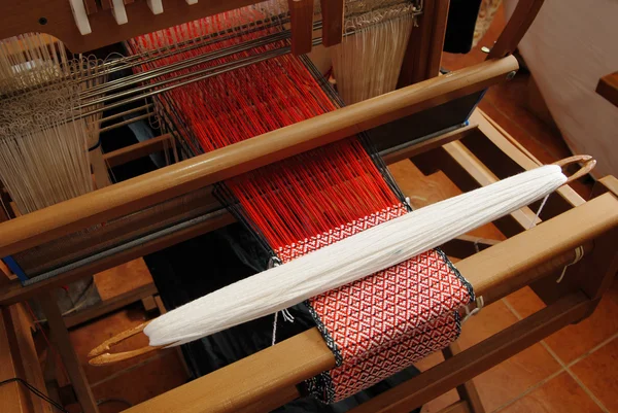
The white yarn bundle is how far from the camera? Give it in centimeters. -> Somewhere near 102.5 cm.
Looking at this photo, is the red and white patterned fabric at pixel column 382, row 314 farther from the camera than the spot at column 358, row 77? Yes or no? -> No.
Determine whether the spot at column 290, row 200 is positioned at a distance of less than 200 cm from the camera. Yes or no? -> Yes.
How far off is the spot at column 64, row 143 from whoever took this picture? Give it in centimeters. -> 111.1 cm or so.
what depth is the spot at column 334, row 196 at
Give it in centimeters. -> Around 113.5 cm.
